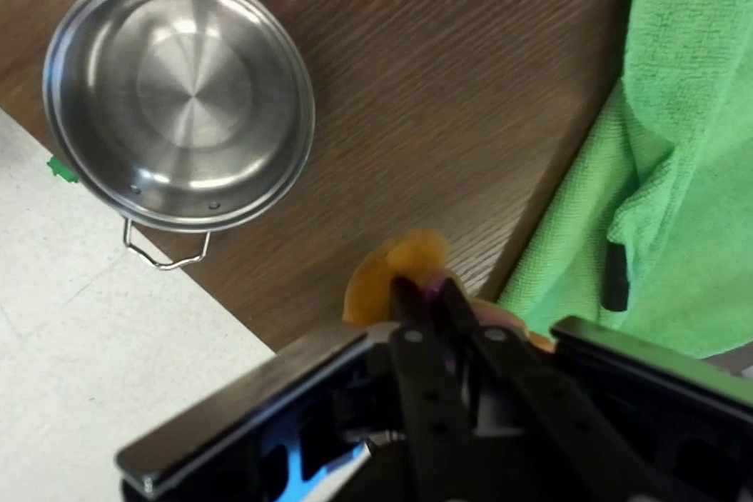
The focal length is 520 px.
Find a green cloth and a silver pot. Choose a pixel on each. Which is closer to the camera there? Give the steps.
Green cloth: pixel (679, 188), depth ≈ 24.5 cm
Silver pot: pixel (178, 90), depth ≈ 21.9 cm
Depths: 21.9 < 24.5
Closer to the camera: silver pot
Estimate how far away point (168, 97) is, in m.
0.221
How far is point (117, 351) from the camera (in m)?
1.167
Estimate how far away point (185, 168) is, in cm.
23.5
